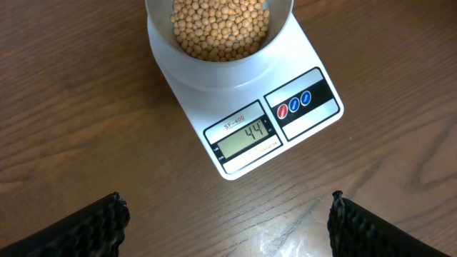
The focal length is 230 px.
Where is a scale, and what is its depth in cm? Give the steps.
Position in the image: (260, 103)
Endpoints: (180, 105), (305, 35)
Apparent size = sqrt((305 - 180)^2 + (105 - 35)^2) = 143 px
Real size: about 15.2 cm
Distance = focal length * real size / apparent size = 230 * 15.2 / 143 = 24.4 cm
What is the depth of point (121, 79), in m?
0.26
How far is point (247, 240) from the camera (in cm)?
25.5
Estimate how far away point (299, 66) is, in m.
0.24
